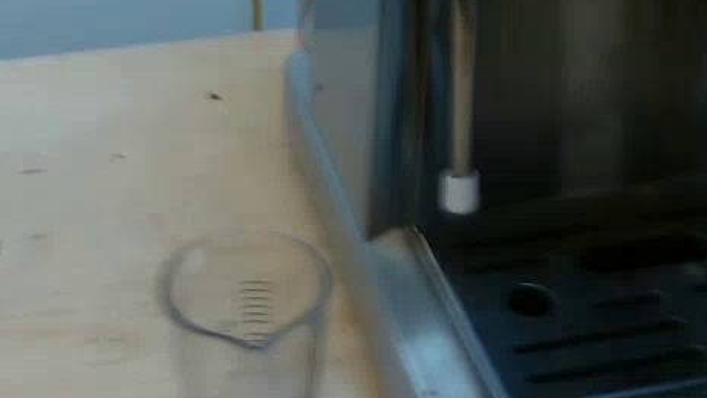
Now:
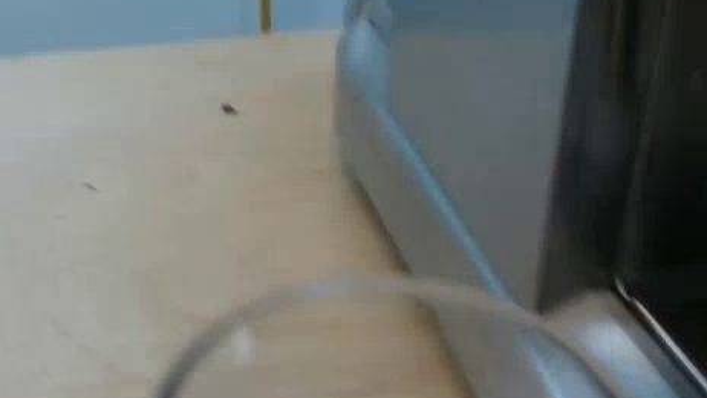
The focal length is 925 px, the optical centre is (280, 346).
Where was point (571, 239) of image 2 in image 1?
[383, 199]
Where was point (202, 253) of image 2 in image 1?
[193, 202]
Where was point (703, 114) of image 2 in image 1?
[438, 136]
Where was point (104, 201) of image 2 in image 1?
[129, 165]
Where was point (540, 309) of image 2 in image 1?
[370, 238]
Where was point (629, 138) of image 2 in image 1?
[406, 147]
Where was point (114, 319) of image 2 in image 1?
[136, 244]
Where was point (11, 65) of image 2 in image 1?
[59, 60]
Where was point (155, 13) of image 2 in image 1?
out of view
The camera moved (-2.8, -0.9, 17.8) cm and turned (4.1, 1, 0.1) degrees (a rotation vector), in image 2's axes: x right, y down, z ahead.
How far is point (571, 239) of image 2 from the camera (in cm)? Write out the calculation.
Same point in image 1: (383, 199)
Lens distortion: small
Without the rotation = (383, 199) rotated by (-4.1, -1, -0.1) degrees = (366, 266)
Parallax in x = 366 - 571 = -205 px
Pixels from centre = 366 - 280 = 86 px
Depth = (focal length * move right - pixels from centre * move ahead) / parallax = (925 * (-2.8) - 86 * 17.8) / (-205) = (-2590 - 1530.8) / (-205) = -4120.8 / (-205) = 20.1 cm
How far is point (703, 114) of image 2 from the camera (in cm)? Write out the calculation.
Same point in image 1: (438, 136)
Lens distortion: small
Without the rotation = (438, 136) rotated by (-4.1, -1, -0.1) degrees = (419, 205)
Parallax in x = 419 - 703 = -284 px
Pixels from centre = 419 - 280 = 139 px
Depth = (focal length * move right - pixels from centre * move ahead) / parallax = (925 * (-2.8) - 139 * 17.8) / (-284) = (-2590 - 2474.2) / (-284) = -5064.2 / (-284) = 17.8 cm
